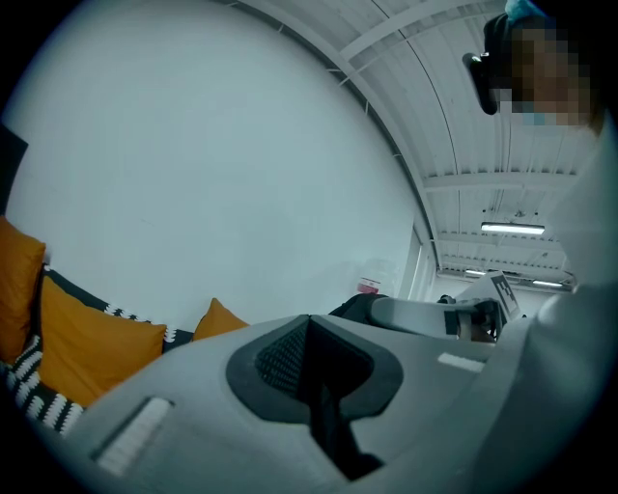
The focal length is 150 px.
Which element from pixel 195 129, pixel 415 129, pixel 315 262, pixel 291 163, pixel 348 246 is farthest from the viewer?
pixel 415 129

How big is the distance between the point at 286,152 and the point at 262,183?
0.789 ft

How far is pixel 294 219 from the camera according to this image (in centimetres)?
77.1

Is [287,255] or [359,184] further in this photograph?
[359,184]

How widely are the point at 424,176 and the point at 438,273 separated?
16.184ft

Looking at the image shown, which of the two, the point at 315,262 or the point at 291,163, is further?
the point at 315,262

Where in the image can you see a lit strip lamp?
(512, 229)

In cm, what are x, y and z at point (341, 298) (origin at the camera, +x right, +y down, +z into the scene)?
(23.8, 40.1, 103.5)

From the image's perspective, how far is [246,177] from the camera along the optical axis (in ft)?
1.993

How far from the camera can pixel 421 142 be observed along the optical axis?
1320 millimetres

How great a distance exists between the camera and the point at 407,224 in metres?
1.862

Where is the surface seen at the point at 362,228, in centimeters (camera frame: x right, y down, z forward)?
(43.5, -13.7, 114.7)

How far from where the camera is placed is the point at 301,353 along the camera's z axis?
0.093 metres

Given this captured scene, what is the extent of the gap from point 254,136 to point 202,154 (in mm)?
272

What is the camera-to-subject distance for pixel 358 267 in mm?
1140

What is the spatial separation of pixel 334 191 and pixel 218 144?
0.720 metres

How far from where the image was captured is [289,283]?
0.766 m

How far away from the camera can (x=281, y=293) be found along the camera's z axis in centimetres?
74.1

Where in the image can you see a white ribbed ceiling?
(454,116)
